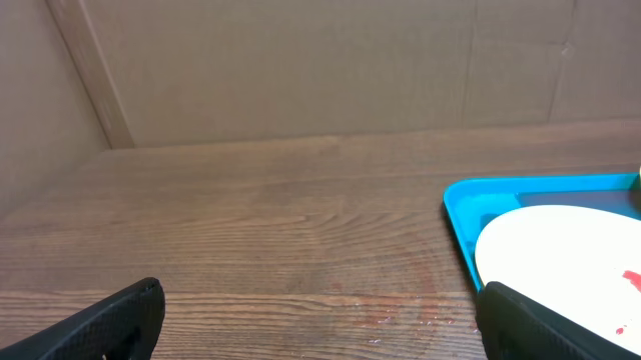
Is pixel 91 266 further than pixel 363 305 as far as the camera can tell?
Yes

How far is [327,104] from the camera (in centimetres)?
60.2

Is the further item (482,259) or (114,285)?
(114,285)

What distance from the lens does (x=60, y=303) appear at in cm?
32.5

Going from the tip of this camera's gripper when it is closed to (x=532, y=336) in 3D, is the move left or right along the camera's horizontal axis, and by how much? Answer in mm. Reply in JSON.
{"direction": "right", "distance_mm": 48}

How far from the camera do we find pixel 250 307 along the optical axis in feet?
0.97

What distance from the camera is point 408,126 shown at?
60.5cm

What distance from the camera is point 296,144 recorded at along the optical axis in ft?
1.97

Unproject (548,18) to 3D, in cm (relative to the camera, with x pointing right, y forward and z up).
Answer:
(34.8, 49.6, 25.1)

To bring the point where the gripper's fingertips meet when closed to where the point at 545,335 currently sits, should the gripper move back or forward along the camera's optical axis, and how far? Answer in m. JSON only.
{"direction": "back", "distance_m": 0.027}

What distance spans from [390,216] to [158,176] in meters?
0.40

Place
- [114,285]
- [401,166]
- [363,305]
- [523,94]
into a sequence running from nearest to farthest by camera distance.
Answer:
[363,305] → [114,285] → [401,166] → [523,94]

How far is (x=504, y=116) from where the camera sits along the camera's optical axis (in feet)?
1.89

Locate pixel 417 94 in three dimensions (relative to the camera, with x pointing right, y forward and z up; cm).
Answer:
(16.8, 57.5, 15.4)

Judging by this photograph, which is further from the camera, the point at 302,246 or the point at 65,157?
the point at 65,157

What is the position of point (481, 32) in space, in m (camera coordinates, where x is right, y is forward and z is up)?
(0.254, 0.516, 0.238)

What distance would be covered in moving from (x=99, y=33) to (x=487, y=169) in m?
0.70

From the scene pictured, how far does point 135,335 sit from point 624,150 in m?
0.62

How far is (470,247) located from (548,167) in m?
0.22

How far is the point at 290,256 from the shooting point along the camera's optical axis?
35.0cm

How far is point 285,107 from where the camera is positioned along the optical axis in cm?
61.4

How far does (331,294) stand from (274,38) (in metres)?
0.44

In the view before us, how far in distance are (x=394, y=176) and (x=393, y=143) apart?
11.1 cm

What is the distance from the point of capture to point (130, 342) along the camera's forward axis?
0.08 metres

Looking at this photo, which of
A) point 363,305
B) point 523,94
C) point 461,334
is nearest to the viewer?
point 461,334

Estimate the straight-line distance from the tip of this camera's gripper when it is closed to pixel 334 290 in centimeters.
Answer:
22.0

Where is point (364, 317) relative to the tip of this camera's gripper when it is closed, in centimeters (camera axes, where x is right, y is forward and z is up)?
(3.7, 18.1, -8.3)
